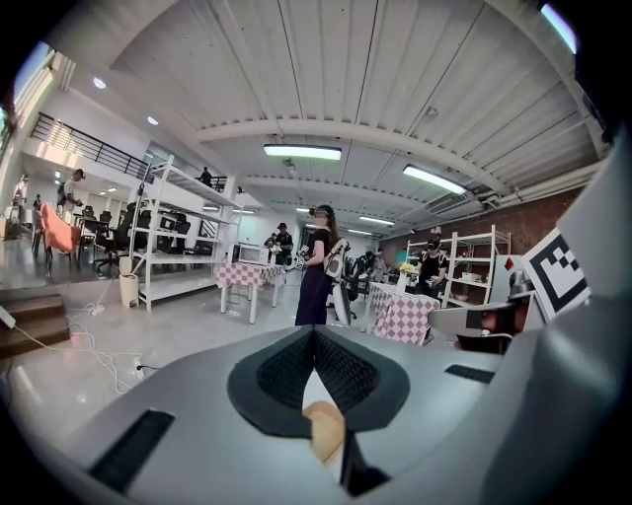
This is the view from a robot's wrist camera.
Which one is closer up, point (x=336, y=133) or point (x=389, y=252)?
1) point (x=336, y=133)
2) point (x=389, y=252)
1
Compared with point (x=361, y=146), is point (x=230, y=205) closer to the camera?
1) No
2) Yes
1
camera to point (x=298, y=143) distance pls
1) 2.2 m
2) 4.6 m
1
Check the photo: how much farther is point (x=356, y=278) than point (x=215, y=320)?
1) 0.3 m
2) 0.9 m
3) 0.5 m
2
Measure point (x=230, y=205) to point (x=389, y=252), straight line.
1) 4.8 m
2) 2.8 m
1
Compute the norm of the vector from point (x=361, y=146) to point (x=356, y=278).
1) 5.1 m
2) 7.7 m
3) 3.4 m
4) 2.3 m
4
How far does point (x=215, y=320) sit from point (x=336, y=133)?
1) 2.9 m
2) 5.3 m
1
